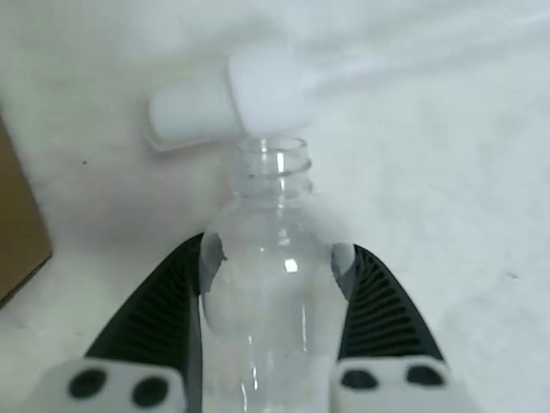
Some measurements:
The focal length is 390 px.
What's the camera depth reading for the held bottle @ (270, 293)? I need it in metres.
I'd estimate 0.126m.
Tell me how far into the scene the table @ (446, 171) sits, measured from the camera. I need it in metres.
0.124m from the camera.
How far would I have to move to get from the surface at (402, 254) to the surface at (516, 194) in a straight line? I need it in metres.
Looks like 0.040m.
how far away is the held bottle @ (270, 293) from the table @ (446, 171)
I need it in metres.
roughly 0.069m
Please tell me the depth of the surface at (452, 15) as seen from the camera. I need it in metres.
Close to 0.110m.
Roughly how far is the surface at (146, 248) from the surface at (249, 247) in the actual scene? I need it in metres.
Looks like 0.040m.
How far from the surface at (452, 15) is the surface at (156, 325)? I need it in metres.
approx 0.114m
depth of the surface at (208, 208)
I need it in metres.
Roughly 0.130m from the viewpoint.
